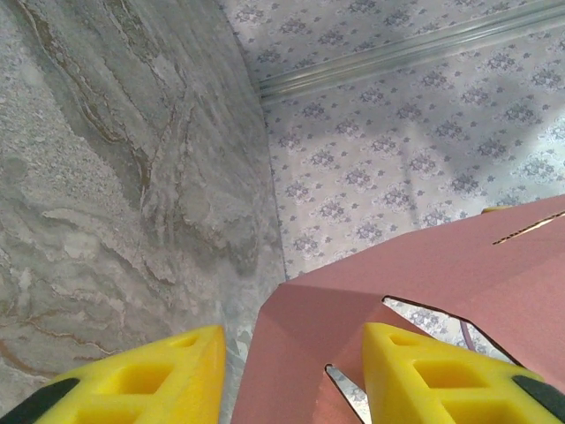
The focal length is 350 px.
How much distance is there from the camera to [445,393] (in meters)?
0.058

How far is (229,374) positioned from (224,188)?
8.02 inches

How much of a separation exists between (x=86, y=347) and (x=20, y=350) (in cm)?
3.6

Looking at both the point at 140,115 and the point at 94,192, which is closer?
the point at 94,192

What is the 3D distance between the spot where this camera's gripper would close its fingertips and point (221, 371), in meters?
0.020

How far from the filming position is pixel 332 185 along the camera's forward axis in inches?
28.56

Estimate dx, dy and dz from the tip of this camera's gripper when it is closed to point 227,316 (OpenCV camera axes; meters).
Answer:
(-0.062, 0.071, 0.259)

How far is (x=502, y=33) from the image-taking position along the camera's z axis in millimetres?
690

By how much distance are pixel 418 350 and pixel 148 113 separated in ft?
0.904

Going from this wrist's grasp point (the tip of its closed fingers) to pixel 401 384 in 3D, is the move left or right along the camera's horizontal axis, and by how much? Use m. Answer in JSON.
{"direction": "right", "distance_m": 0.019}

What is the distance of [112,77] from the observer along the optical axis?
0.245m

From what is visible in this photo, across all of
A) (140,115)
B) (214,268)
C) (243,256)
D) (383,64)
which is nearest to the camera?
(140,115)

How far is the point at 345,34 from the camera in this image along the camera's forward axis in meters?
0.680

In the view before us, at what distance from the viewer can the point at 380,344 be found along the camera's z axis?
7.6cm

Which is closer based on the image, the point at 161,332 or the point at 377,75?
the point at 161,332

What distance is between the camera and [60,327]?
167 mm

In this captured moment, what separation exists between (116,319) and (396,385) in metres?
0.187

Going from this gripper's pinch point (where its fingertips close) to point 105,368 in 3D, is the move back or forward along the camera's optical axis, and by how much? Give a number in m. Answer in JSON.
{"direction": "back", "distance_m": 0.026}

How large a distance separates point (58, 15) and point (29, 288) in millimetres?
162

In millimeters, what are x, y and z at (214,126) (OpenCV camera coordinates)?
(-88, -104, 420)

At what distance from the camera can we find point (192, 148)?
1.154ft

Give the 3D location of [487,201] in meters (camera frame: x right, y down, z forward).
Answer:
(0.374, -0.020, 0.640)

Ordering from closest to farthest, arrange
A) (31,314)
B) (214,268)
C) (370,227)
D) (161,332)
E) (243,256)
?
(31,314), (161,332), (214,268), (243,256), (370,227)

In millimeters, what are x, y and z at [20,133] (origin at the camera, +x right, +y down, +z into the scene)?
(-129, -38, 166)

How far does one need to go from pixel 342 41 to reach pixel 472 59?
0.274 m

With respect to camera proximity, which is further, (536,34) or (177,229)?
(536,34)

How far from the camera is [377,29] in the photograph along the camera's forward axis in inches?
26.77
